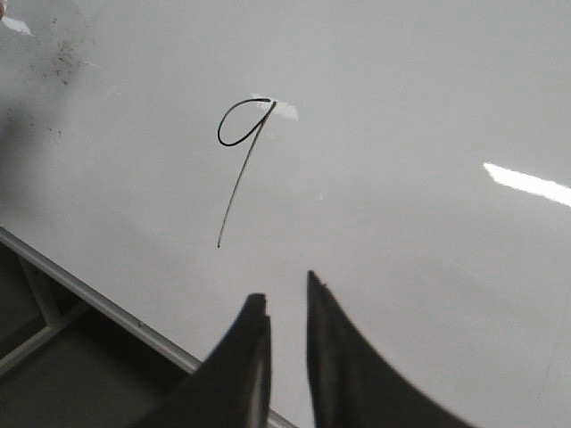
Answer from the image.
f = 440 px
Which is nearest the camera out of point (357, 263) and point (104, 374)?
1) point (104, 374)
2) point (357, 263)
-> 2
Which is nearest the camera out of point (483, 130) and point (314, 180)?
1) point (483, 130)
2) point (314, 180)
-> 1
Which is nearest the camera out of point (247, 16) and point (396, 193)?
1) point (396, 193)
2) point (247, 16)
-> 1
